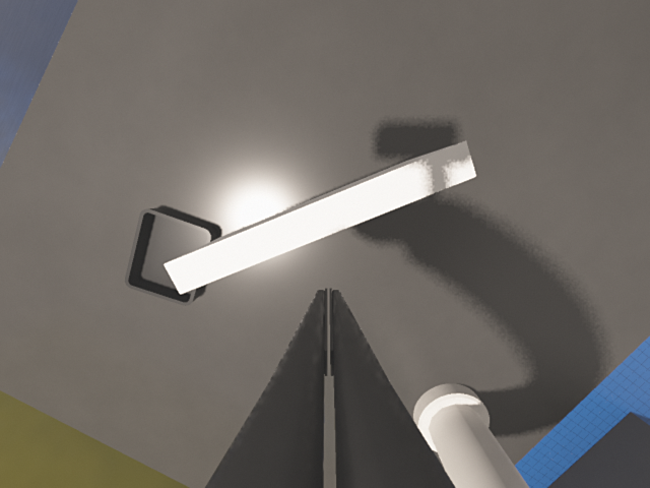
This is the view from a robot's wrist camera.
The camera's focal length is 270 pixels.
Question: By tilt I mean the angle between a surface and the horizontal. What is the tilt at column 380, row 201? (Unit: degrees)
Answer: 0

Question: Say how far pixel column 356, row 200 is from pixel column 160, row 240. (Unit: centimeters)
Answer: 23.6

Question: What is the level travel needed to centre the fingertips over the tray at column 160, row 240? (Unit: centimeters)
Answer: 16.8

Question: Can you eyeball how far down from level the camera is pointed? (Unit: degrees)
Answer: 78

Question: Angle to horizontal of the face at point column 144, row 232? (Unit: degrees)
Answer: 88

